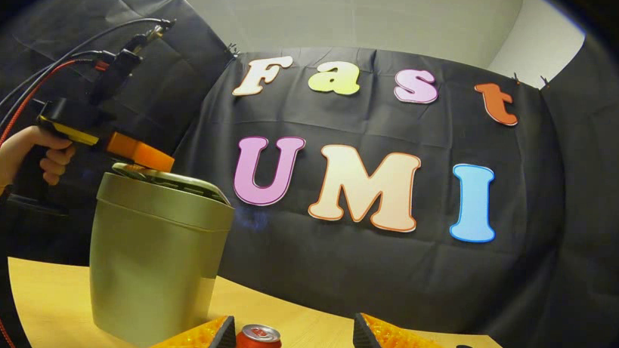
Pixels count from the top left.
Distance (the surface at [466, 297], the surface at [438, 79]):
99.4 cm.
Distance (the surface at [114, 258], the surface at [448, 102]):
113.6 cm.
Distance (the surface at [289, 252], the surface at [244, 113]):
76.7 cm.
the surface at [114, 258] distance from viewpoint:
21.2 cm.
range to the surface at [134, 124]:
77.9 cm.
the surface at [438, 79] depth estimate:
90.0 cm.
